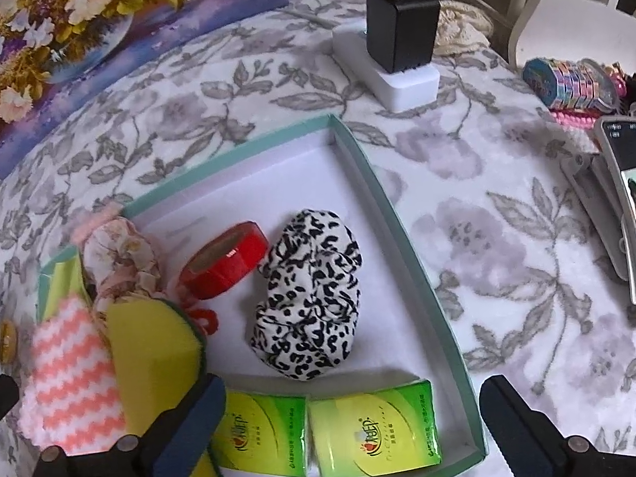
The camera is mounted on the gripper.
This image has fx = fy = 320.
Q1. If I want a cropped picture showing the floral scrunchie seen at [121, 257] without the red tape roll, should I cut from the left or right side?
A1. right

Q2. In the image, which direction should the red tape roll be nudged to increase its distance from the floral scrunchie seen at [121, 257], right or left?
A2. right

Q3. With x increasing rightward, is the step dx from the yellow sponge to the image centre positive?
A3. yes

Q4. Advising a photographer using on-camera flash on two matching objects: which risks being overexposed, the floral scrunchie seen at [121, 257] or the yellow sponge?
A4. the yellow sponge

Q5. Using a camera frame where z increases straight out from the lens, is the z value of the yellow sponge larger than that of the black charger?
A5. no

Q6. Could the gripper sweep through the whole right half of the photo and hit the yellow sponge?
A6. no

